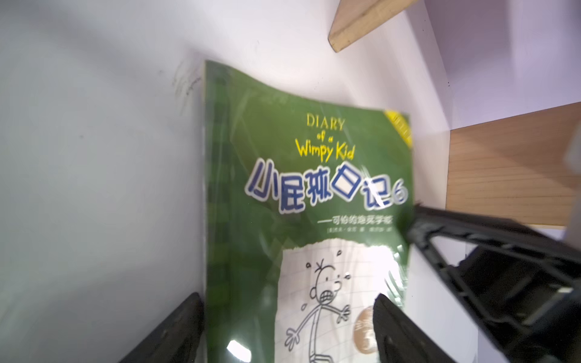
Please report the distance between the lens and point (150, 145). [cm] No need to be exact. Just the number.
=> 8
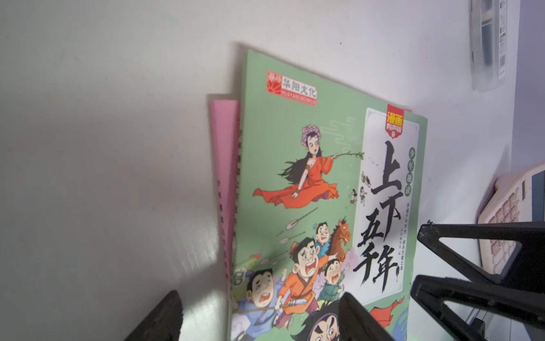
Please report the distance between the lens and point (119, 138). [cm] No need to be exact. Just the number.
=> 8
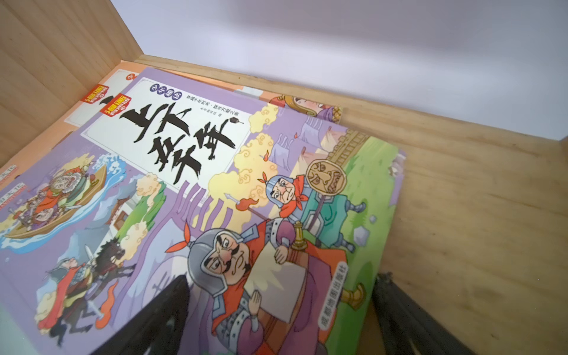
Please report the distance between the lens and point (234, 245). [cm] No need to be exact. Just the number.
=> 10
